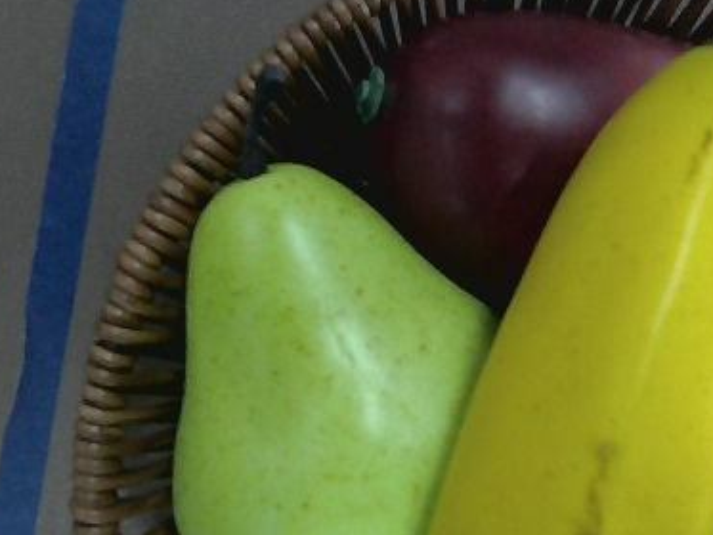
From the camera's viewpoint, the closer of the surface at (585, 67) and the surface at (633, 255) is the surface at (633, 255).
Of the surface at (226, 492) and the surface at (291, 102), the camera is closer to the surface at (226, 492).
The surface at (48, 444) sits 205 mm from the camera.
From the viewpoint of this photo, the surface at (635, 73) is 161 mm away.
